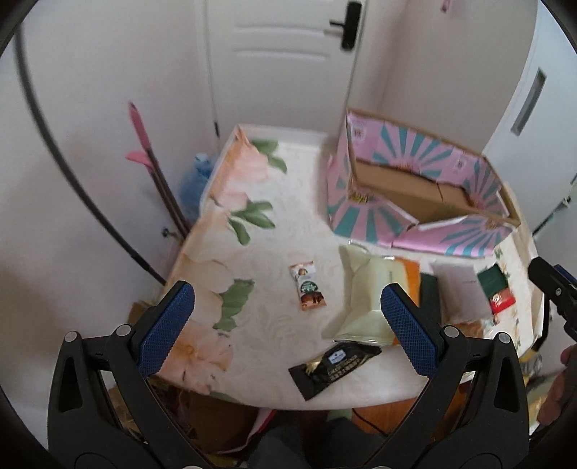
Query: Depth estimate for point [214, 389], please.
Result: approx. 17 cm
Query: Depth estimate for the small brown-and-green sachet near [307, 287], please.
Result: approx. 25 cm
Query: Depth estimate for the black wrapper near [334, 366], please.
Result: approx. 19 cm
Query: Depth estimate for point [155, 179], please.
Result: approx. 48 cm
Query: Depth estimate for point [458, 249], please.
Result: approx. 28 cm
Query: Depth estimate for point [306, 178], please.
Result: approx. 36 cm
